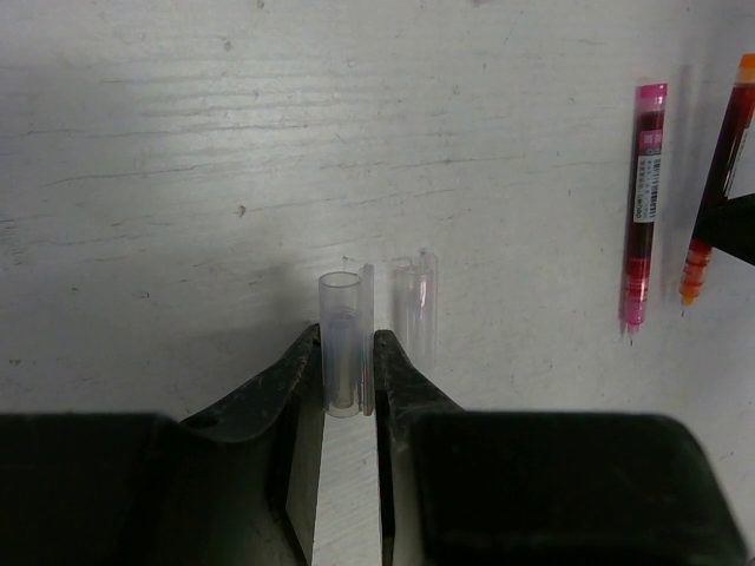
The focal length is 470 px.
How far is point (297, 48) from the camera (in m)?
0.126
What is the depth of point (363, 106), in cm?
13.9
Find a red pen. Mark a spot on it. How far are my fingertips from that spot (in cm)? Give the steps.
Where the fingertips would meet: pixel (352, 339), depth ≈ 14.9 cm
Red pen: pixel (651, 94), depth ≈ 19.3 cm
Forward = object depth − fingertip depth = 19.3 − 14.9 = 4.4 cm
Right of the fingertips ≈ 12.5 cm
Down from the fingertips ≈ -9.8 cm
Straight-line distance = √(forward² + right² + down²) = √(4.4² + 12.5² + (-9.8)²) = 16.5 cm
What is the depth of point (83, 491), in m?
0.031
